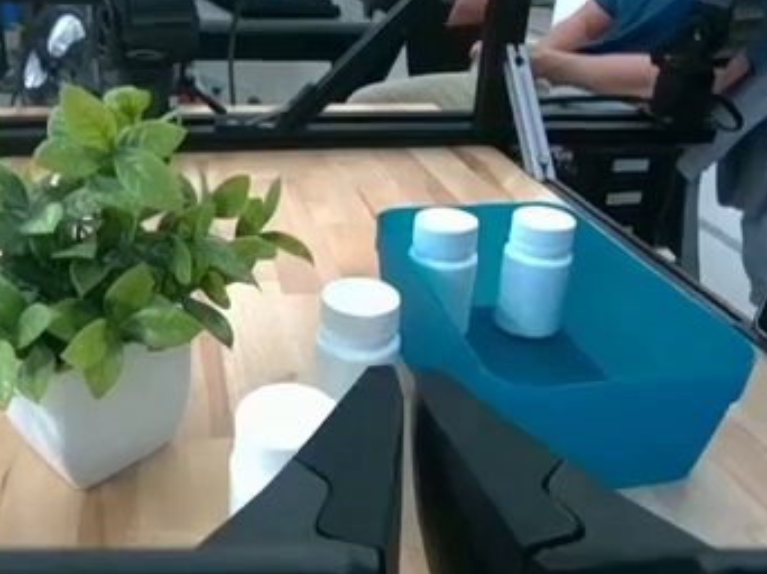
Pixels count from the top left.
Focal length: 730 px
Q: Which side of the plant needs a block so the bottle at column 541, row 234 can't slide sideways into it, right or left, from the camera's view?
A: right
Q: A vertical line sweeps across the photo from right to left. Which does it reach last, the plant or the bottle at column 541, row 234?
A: the plant
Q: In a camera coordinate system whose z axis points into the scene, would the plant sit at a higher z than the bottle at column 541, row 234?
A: no
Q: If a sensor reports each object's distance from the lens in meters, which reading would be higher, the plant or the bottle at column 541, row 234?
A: the bottle
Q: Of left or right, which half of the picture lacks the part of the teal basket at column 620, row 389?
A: left
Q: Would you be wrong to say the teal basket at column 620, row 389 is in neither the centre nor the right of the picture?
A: yes
